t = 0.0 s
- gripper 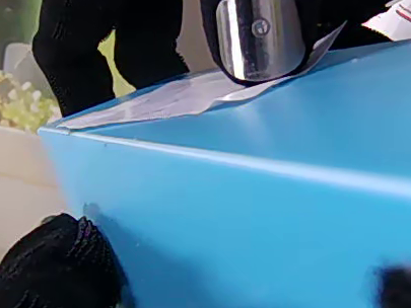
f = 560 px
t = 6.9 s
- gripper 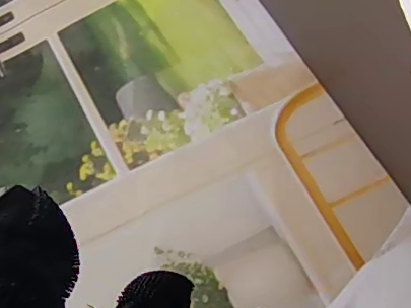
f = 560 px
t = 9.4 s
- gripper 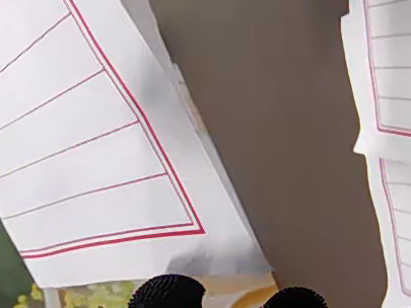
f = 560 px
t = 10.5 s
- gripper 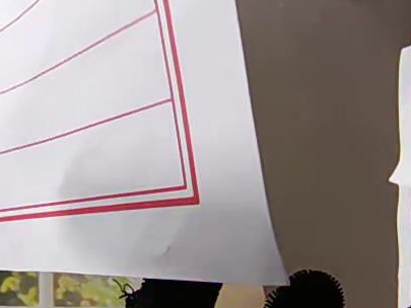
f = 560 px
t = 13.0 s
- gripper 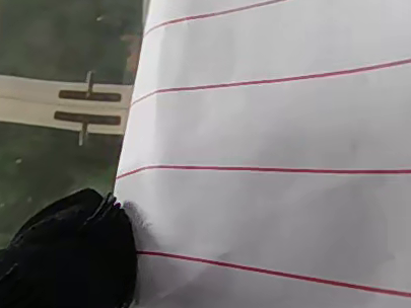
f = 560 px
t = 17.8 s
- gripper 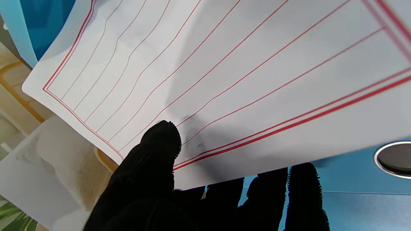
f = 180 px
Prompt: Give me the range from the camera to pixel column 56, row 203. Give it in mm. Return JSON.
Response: {"value_mm": 350}

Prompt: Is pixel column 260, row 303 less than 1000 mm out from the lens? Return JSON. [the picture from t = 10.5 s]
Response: {"value": true}

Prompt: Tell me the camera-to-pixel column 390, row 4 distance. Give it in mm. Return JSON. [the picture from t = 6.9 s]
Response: {"value_mm": 353}

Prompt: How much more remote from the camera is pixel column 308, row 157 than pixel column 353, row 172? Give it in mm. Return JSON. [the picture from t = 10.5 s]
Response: {"value_mm": 64}

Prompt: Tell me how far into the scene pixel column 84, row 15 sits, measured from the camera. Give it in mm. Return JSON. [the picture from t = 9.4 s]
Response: {"value_mm": 153}

